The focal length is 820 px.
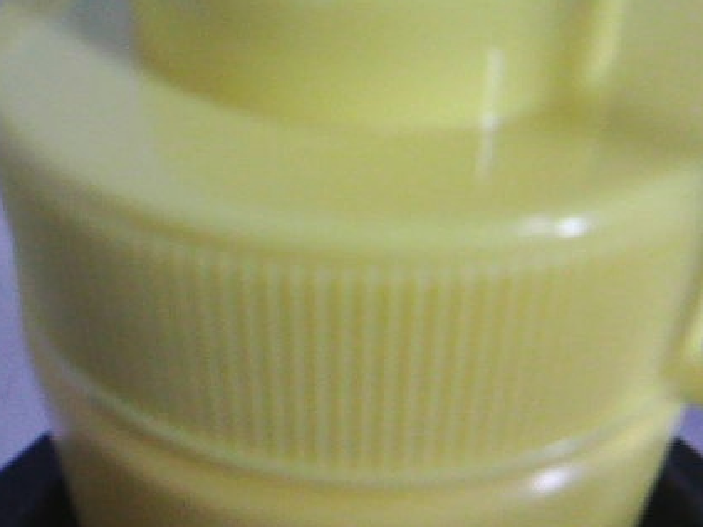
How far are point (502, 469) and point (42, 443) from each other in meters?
0.04

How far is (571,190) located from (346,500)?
2.6cm

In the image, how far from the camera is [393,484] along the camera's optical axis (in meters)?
0.06

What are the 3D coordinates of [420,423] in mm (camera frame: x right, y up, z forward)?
(5, -11, 56)

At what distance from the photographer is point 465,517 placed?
6.2 cm

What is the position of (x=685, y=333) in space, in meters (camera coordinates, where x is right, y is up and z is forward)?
(0.030, -0.006, 0.075)

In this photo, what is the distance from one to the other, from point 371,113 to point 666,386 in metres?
0.04

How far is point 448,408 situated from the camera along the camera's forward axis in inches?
2.22

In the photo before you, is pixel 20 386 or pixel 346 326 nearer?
pixel 346 326

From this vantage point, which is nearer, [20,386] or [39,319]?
[39,319]

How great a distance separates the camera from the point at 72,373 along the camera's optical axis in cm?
6.3

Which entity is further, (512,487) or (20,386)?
(20,386)

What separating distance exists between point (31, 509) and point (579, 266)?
0.05 meters

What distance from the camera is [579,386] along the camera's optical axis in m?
0.06

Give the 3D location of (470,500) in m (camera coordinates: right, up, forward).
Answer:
(0.009, -0.017, 0.061)

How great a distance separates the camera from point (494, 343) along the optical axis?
0.178 ft

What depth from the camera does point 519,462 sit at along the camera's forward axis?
6.2cm

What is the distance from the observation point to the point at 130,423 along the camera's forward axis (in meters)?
0.06

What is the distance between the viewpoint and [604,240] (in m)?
0.06
